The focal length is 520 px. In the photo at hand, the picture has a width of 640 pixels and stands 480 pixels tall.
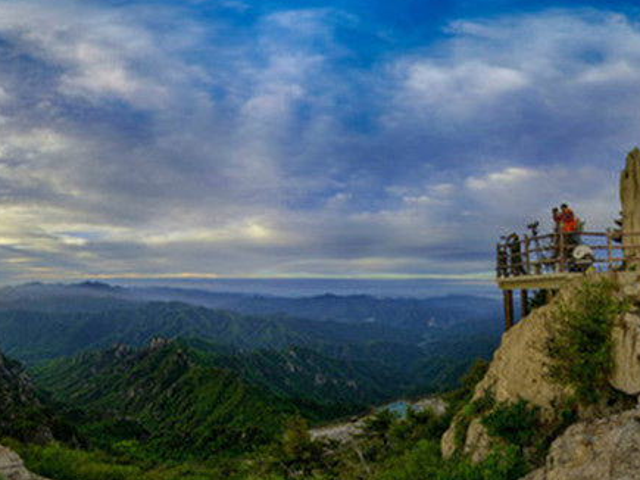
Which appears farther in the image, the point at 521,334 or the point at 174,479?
the point at 174,479

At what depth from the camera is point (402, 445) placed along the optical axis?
34.0 meters

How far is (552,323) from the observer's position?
1906 cm

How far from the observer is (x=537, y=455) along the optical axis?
54.5 feet

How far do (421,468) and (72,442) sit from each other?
241 ft

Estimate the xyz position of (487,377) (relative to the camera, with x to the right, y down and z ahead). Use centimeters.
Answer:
(737, 611, 2319)

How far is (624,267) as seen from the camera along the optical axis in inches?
753

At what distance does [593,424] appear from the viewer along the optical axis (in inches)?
549

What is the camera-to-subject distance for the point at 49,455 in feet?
65.1

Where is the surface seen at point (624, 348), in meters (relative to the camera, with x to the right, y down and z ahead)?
(9.00, 3.23, 15.76)

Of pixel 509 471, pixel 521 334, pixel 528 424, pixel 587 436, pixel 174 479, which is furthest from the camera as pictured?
pixel 174 479

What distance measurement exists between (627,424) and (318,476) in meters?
10.6

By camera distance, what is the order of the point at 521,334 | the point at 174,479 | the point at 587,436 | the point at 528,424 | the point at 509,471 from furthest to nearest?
the point at 174,479 → the point at 521,334 → the point at 528,424 → the point at 509,471 → the point at 587,436

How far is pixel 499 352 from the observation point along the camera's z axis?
22877 mm

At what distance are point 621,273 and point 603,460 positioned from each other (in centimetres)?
836

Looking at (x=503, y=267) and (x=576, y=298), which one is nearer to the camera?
(x=576, y=298)

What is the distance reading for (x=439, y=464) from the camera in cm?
2040

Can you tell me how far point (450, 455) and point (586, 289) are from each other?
27.4 feet

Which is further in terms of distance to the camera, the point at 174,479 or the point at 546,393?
the point at 174,479

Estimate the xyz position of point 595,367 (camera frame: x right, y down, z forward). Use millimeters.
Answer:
(8317, 3883, 16063)

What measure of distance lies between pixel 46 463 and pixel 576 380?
753 inches

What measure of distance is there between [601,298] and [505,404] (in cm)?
528

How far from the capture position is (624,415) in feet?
43.8
